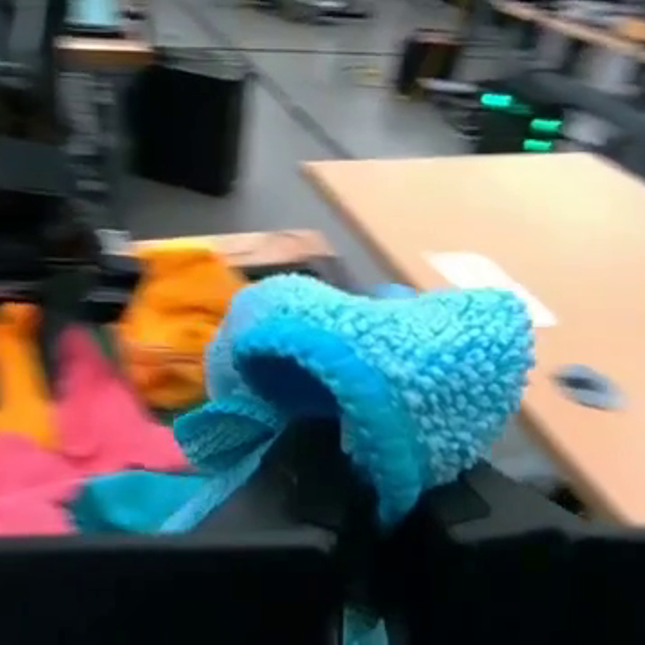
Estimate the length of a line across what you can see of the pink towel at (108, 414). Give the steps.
Physical size ≈ 8.5 cm
Edge pixels: (62, 453), (133, 394)
Size in pixels = √((133 - 62)² + (453 - 394)²) = 92 px
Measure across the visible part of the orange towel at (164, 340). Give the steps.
Physical size ≈ 17.4 cm
Edge pixels: (143, 397), (201, 243)
Size in pixels = √((201 - 143)² + (397 - 243)²) = 165 px
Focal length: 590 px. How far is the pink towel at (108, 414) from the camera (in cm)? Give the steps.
Depth = focal length · physical size / size in pixels = 590 · 8.5 / 92 = 54.5 cm
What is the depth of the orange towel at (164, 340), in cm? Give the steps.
Depth = focal length · physical size / size in pixels = 590 · 17.4 / 165 = 62.2 cm
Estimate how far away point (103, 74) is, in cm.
161.5
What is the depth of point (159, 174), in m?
2.841
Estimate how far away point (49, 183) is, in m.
0.337
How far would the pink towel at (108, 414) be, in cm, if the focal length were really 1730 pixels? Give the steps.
Depth = focal length · physical size / size in pixels = 1730 · 8.5 / 92 = 159.8 cm
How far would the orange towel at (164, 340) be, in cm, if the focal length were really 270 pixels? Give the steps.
Depth = focal length · physical size / size in pixels = 270 · 17.4 / 165 = 28.5 cm
